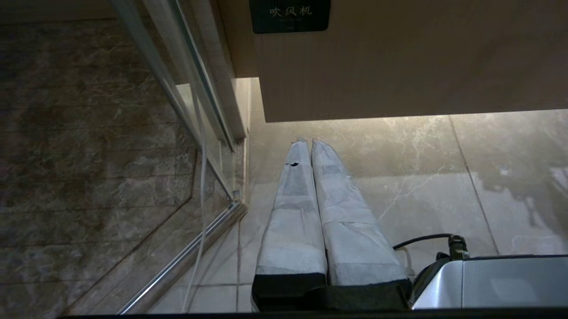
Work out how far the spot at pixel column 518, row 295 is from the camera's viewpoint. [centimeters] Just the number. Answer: 40.1
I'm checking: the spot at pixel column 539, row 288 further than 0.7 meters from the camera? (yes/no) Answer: no
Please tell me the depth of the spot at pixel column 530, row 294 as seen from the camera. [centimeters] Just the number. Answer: 40.1
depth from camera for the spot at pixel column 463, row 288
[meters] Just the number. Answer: 0.400
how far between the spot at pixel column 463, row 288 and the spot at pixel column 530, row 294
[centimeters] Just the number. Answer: 9.5
